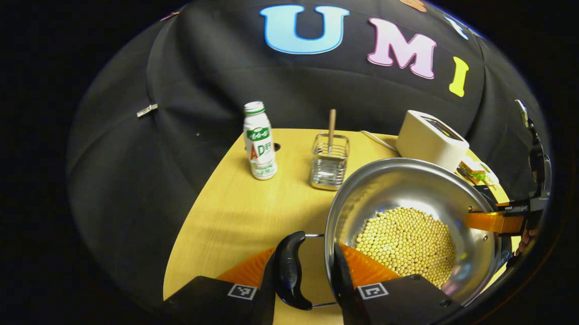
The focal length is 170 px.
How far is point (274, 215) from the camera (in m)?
0.306
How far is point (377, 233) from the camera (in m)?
0.194
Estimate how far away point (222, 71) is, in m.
0.432
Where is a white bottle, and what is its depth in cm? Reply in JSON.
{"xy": [259, 140], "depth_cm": 30.7}
